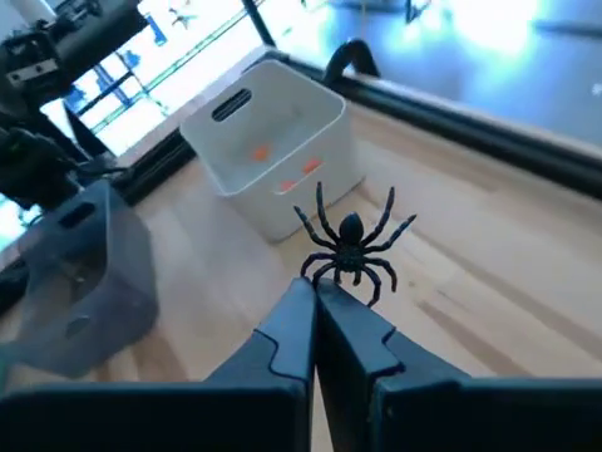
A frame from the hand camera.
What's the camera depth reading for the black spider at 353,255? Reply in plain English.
Around 132 millimetres.

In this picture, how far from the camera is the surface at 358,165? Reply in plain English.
I'd say 389 millimetres.

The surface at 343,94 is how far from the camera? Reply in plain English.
The camera is 503 millimetres from the surface at 343,94.

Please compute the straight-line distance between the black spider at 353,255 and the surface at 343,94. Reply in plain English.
Around 410 millimetres.

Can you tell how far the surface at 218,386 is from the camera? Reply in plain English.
36 millimetres, roughly.

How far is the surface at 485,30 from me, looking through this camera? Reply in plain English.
The surface at 485,30 sits about 1973 millimetres away.

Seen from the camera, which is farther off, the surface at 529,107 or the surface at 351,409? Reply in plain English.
Farther: the surface at 529,107

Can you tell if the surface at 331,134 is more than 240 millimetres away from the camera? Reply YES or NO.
YES

